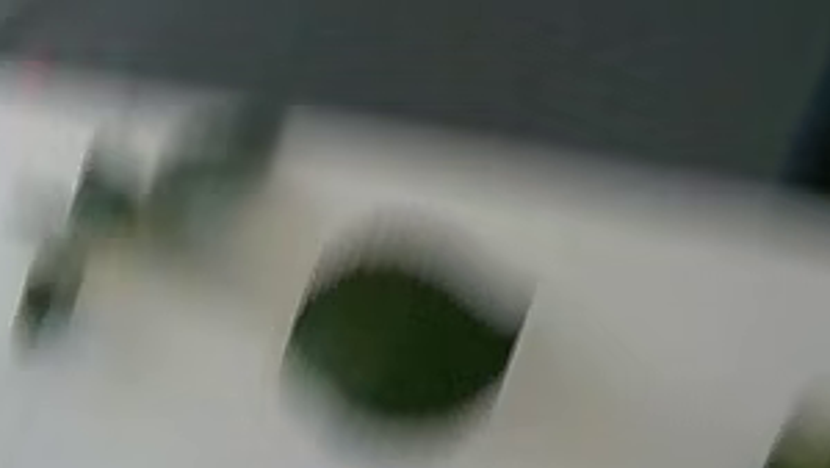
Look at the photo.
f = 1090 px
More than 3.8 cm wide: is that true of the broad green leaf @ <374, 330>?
Yep
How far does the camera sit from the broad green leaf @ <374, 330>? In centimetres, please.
It's 45.7 cm away.
